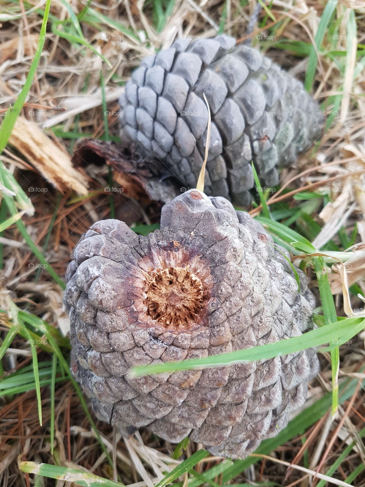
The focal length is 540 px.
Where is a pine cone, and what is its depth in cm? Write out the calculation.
Location: (185, 322)
Endpoints: (97, 222), (281, 429)
Span in pixels = sqrt((281 - 97)^2 + (429 - 222)^2) = 277 px
Real span ≈ 8.1 cm
Depth = focal length * real span / span in pixels = 540 * 8.1 / 277 = 15.8 cm
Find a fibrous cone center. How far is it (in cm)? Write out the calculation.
Location: (173, 296)
Endpoints: (156, 269), (191, 324)
Span in pixels = sqrt((191 - 156)^2 + (324 - 269)^2) = 65 px
Real span ≈ 1.9 cm
Depth = focal length * real span / span in pixels = 540 * 1.9 / 65 = 15.8 cm
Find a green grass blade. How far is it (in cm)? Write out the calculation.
Location: (328, 320)
Endpoints: (321, 257), (334, 413)
Span in pixels = sqrt((334 - 321)^2 + (413 - 257)^2) = 157 px
Real span ≈ 5.3 cm
Depth = focal length * real span / span in pixels = 540 * 5.3 / 157 = 18.2 cm
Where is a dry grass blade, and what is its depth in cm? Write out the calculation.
Location: (207, 150)
Endpoints: (200, 190), (203, 93)
Span in pixels = sqrt((203 - 200)^2 + (190 - 93)^2) = 97 px
Real span ≈ 3.4 cm
Depth = focal length * real span / span in pixels = 540 * 3.4 / 97 = 18.9 cm
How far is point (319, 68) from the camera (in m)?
0.25
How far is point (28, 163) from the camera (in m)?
0.23
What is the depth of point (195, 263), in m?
0.16
